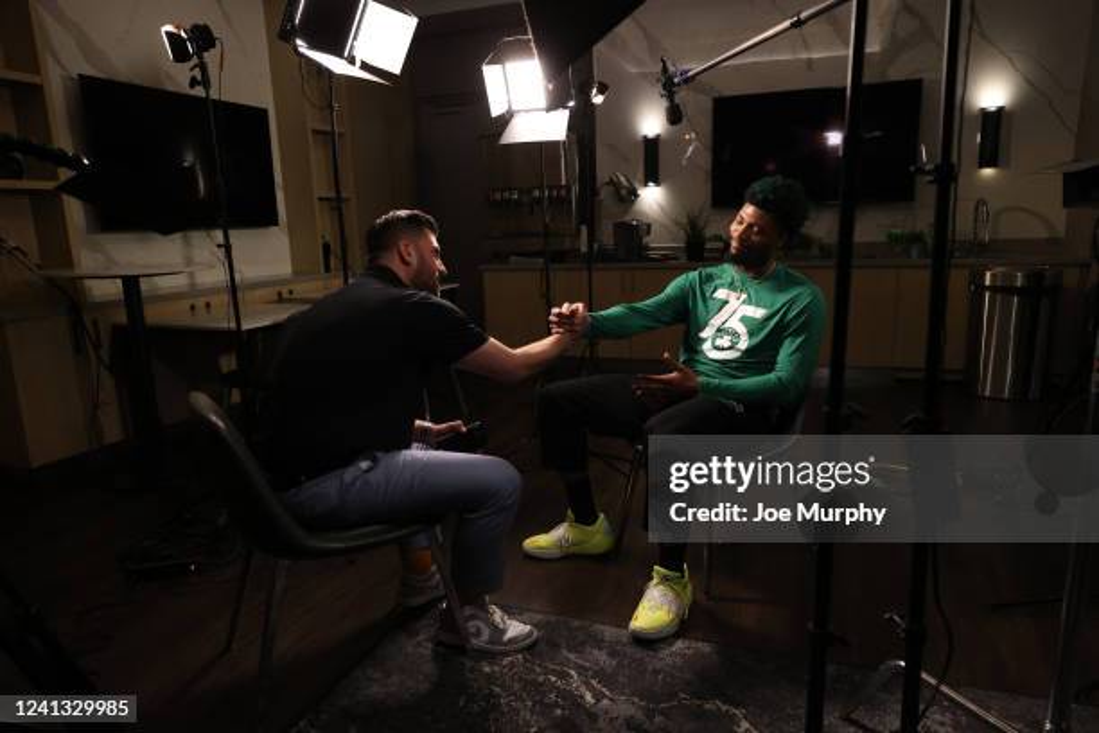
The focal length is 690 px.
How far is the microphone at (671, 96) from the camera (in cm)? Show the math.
Opposite edges: (663, 56), (674, 126)
Actual span parallel to the image plane ~ 24.3 cm
Span in pixels = sqrt((674 - 663)**2 + (126 - 56)**2) = 71 px
Distance from the camera = focal length * actual span / span in pixels = 690 * 24.3 / 71 = 236.2 cm
